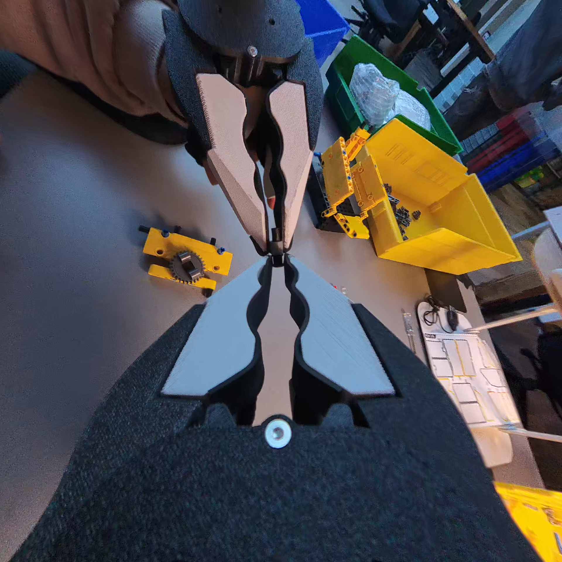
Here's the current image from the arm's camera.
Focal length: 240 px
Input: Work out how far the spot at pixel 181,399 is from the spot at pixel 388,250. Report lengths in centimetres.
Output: Approximately 34.7 centimetres.
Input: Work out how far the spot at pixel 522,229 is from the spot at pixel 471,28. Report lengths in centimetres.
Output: Approximately 322.7 centimetres.
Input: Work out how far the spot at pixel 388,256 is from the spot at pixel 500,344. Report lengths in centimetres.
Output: Approximately 249.5 centimetres.
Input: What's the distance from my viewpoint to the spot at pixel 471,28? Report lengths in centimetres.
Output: Close to 217.7 centimetres.
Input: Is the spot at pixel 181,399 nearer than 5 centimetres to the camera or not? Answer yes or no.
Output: no
